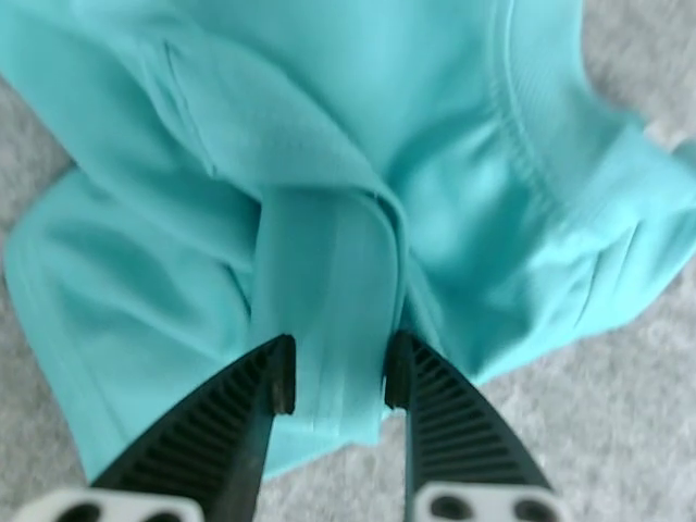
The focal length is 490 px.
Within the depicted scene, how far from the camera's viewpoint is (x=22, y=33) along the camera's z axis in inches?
5.36

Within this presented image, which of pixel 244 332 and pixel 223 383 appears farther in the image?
pixel 244 332

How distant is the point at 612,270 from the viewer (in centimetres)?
13.1

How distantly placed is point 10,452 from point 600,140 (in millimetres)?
200

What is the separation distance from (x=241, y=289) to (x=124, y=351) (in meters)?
0.039

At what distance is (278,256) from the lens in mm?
132

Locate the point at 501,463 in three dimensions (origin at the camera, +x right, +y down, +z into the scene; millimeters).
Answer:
(25, 35, 84)

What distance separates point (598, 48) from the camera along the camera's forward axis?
161 mm

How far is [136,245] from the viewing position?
14.2cm

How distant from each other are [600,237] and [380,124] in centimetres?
6.6

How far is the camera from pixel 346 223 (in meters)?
0.132

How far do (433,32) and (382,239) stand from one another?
0.058 metres

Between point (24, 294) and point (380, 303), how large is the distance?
0.109m

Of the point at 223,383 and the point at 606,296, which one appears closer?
the point at 223,383

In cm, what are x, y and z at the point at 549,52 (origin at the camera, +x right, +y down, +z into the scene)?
(5.1, -5.6, 13.1)

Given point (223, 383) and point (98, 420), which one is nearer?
point (223, 383)

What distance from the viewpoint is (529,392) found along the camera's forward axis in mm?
164

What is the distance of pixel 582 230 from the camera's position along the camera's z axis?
0.128 m

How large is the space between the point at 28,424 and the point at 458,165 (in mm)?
155

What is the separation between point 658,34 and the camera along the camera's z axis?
16.2 centimetres

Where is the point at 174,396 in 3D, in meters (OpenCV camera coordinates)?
(-0.053, 0.039, 0.143)
